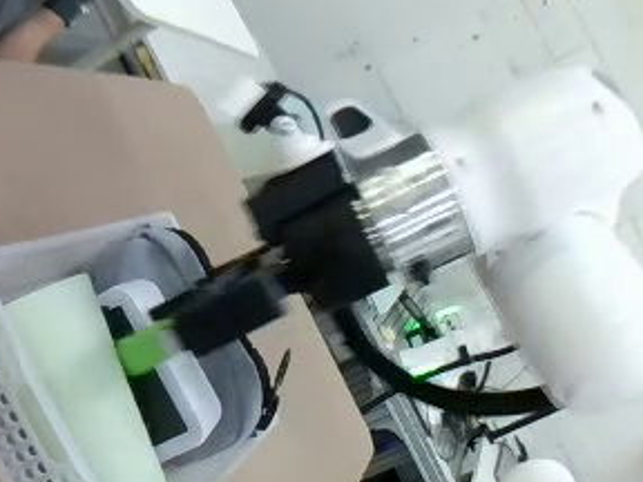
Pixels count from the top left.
From the camera's point of view, which is nearer: the basket at 16,425 or the spot at pixel 594,61?
the basket at 16,425
From the camera's point of view, which is nearer: the spot at pixel 552,155 or the spot at pixel 130,293?
the spot at pixel 552,155
Depth reading at the spot at pixel 275,280 in cm?
43.0cm
